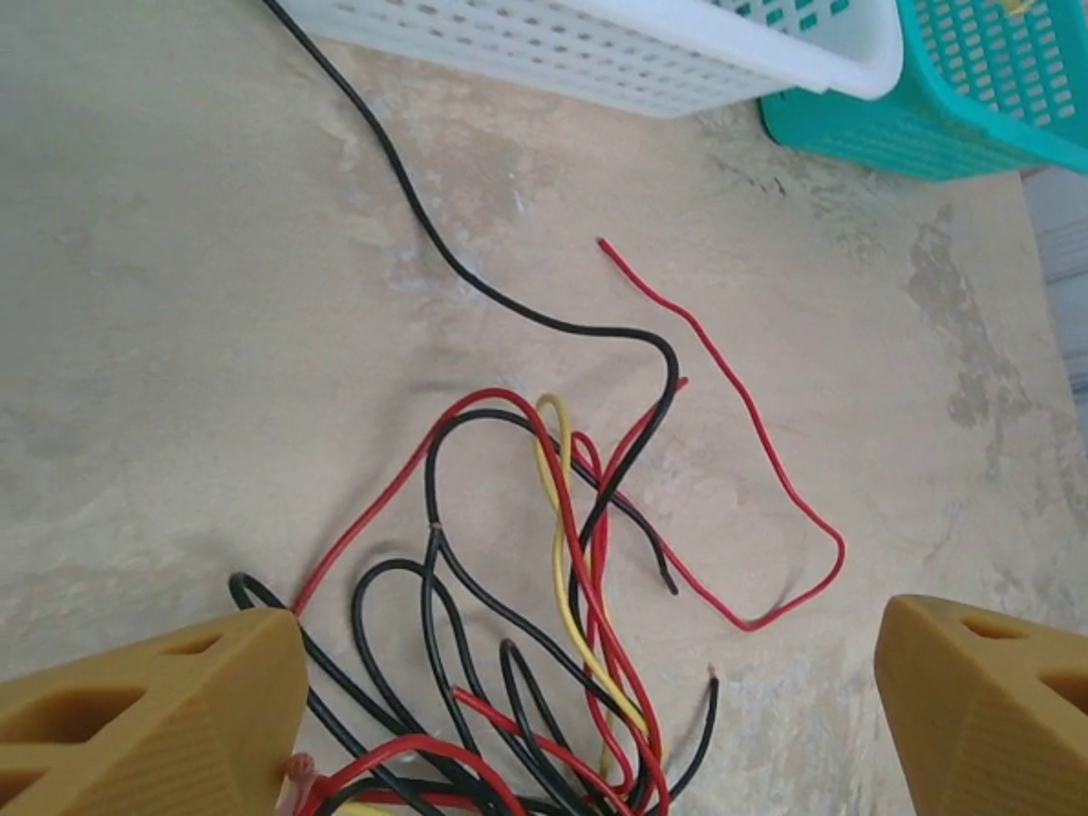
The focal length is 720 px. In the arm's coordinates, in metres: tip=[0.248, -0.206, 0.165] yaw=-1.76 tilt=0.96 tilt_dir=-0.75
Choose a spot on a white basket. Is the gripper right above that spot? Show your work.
White basket: at (664, 28)
Going straight down, the gripper lands at: (273, 609)
Offset right in the image ≈ 0.058 m
Offset up in the image ≈ 0.162 m
Image right, in the arm's axes = (cos(yaw), sin(yaw)) = (cos(-1.76), sin(-1.76)) = (-0.188, -0.982)
Image up, in the arm's axes = (-sin(yaw), cos(yaw)) = (0.982, -0.188)
Move = offset right · image right + offset up · image up = 0.058 · (-0.188, -0.982) + 0.162 · (0.982, -0.188) = (0.148, -0.087) m
Goal = tip + move = (0.248, -0.206) + (0.148, -0.087) = (0.396, -0.293) m
Length of the move = √(0.148² + (-0.087)²) = 0.172 m
Lined up (within 0.02 m)? 0.172 ≥ 0.02, so no
